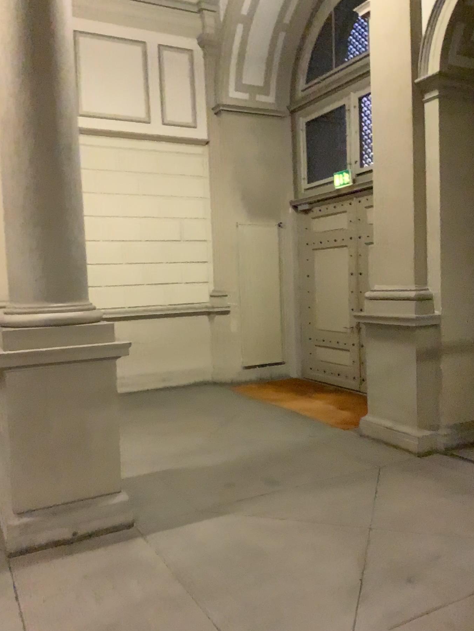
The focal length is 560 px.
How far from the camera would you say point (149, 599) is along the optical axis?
304 centimetres

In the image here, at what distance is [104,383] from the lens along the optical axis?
3.90m

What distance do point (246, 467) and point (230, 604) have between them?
2014 mm

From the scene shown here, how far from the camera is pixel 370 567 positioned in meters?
3.27

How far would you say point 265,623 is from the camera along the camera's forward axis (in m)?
2.81

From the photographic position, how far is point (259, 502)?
4243 mm

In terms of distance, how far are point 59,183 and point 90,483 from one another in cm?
206

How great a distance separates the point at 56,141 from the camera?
149 inches

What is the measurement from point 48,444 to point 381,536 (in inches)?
88.9

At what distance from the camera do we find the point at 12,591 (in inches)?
125

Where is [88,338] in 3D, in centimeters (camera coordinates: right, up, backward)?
(-101, -16, -385)

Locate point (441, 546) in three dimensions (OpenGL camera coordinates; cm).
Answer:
(127, -144, -348)

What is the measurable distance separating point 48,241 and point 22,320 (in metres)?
0.56

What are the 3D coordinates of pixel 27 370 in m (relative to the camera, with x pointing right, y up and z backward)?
(-1.35, -0.36, -3.64)

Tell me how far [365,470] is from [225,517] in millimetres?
1463

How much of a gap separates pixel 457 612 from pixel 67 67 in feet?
13.4

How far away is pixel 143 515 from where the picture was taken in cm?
407

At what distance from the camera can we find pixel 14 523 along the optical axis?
3.65 meters
